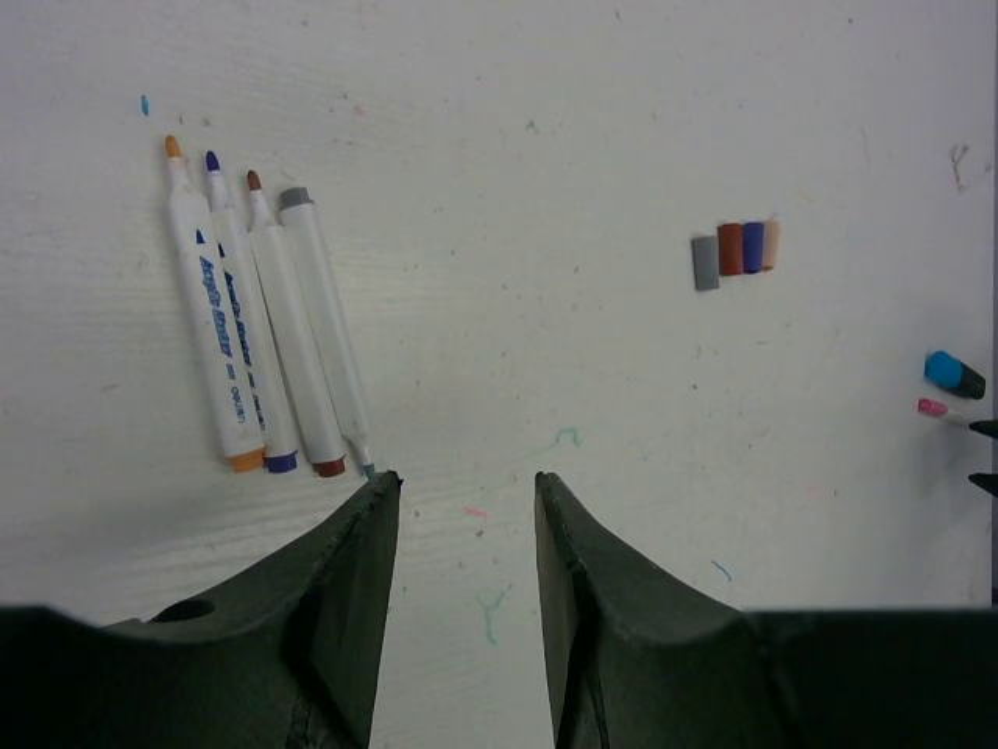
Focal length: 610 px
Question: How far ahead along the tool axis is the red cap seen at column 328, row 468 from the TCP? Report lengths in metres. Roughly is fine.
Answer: ~0.04m

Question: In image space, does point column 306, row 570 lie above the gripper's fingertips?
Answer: no

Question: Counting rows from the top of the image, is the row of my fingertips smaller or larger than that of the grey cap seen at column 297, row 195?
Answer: larger

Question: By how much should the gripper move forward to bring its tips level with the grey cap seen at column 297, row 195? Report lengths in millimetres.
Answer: ~112mm

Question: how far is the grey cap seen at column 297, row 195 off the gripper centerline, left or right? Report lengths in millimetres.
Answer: 66mm to the left

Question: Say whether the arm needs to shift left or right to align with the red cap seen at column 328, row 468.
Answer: left

